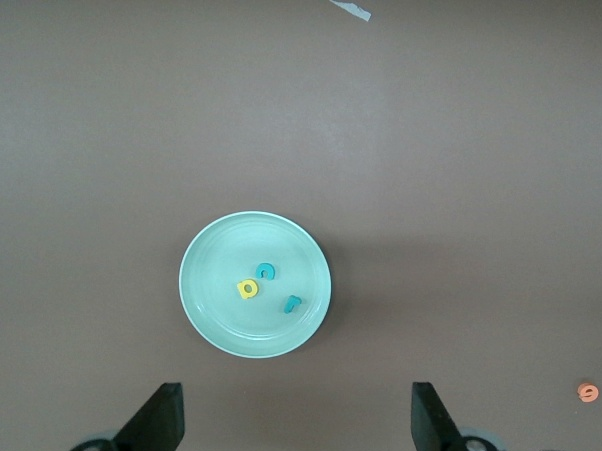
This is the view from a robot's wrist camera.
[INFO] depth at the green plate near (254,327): 53.1 cm.
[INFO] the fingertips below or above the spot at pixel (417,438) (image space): Above.
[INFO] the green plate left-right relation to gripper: Left.
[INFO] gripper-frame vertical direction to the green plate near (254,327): Down.
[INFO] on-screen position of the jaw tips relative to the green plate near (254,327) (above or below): Below.
